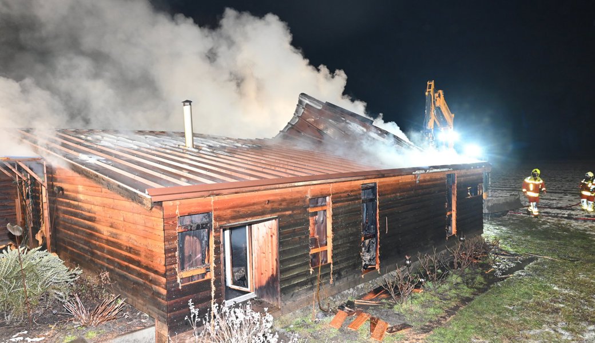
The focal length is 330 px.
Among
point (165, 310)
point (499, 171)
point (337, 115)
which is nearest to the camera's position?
point (165, 310)

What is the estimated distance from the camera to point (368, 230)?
8.89 metres

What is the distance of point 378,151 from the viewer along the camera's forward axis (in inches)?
511

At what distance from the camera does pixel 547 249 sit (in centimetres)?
1173

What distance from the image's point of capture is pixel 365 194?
867 centimetres

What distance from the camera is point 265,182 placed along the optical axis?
6039 millimetres

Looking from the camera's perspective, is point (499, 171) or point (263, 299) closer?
point (263, 299)

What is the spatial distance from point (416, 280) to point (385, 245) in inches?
45.2

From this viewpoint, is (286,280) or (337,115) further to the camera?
(337,115)

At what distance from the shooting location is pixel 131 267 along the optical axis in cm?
606

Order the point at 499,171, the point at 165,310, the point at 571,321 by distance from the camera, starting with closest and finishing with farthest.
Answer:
1. the point at 165,310
2. the point at 571,321
3. the point at 499,171

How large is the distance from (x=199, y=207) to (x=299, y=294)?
3033 mm

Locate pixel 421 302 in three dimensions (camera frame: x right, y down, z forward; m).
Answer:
(2.88, 3.04, 7.76)

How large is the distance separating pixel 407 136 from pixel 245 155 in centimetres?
1233

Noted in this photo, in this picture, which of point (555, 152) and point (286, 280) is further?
point (555, 152)

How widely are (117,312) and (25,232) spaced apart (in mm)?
4836

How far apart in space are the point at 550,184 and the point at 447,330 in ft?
105

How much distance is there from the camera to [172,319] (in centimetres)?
533

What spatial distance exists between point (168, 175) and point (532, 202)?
1499 cm

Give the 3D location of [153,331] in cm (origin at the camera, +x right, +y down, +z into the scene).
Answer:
(-232, 257, 537)

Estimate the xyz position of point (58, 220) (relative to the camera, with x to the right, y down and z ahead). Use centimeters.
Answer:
(-578, 120, 811)

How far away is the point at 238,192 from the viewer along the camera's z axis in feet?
19.5

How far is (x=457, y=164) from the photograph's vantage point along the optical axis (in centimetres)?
1130
